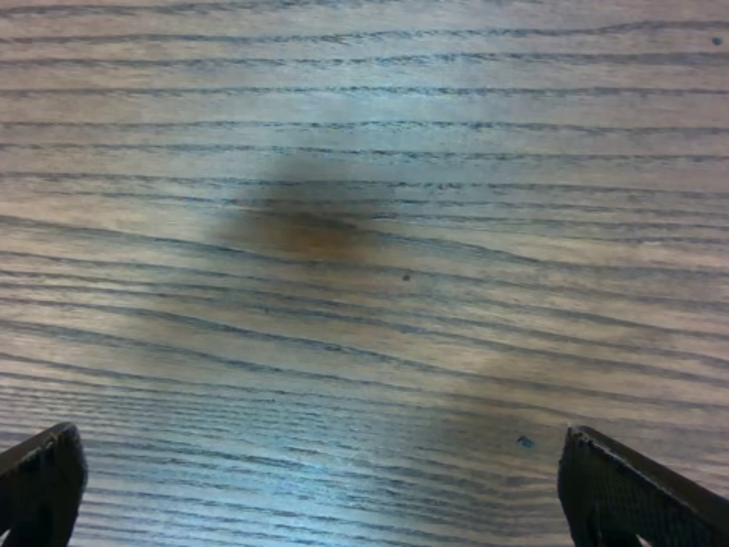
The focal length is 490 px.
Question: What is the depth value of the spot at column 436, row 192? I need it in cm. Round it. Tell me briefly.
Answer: From the lens, the spot at column 436, row 192 is about 14 cm away.

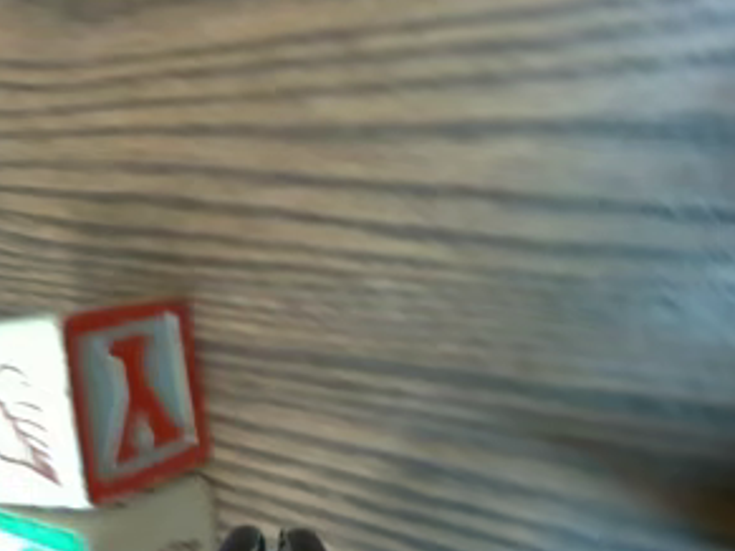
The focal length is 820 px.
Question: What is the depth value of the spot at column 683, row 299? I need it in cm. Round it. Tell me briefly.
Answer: From the lens, the spot at column 683, row 299 is about 10 cm away.

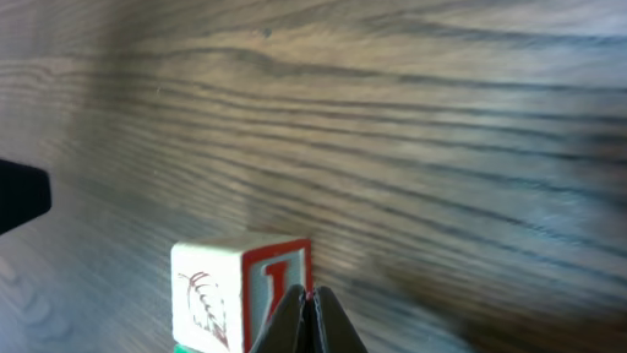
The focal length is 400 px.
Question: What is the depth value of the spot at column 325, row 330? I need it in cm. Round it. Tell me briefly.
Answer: From the lens, the spot at column 325, row 330 is about 7 cm away.

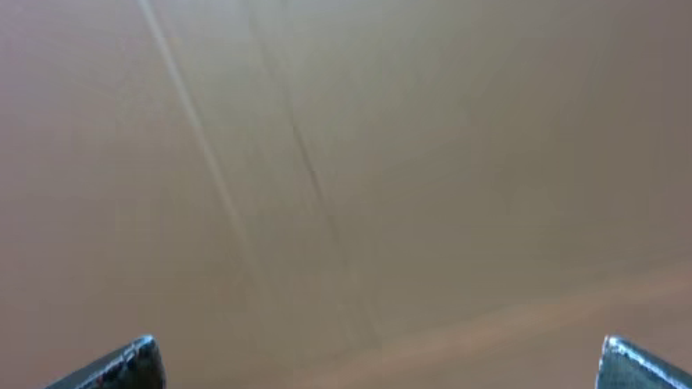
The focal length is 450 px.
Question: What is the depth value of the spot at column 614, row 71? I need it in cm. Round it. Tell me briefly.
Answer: From the lens, the spot at column 614, row 71 is about 52 cm away.

